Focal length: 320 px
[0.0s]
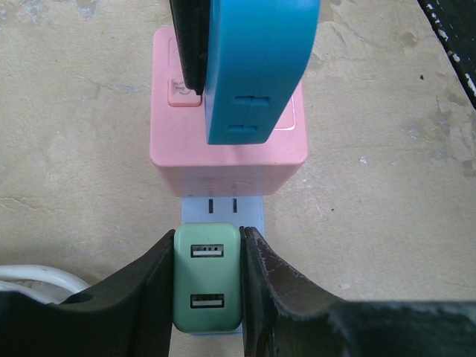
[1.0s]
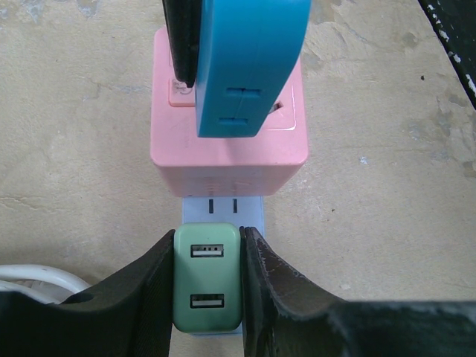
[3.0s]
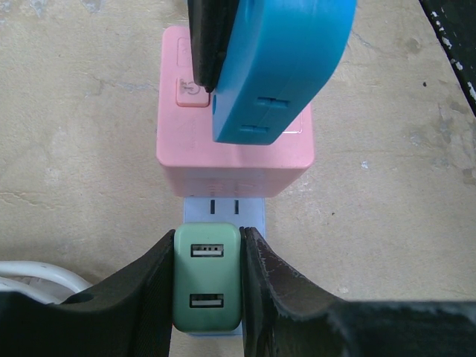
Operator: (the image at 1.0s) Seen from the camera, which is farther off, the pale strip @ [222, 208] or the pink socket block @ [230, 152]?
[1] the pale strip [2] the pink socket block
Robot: [1] the pale strip
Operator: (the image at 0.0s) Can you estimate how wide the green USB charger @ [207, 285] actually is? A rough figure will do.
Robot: 1 inch.
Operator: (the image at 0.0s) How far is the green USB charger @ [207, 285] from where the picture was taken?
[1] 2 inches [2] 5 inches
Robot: [2] 5 inches
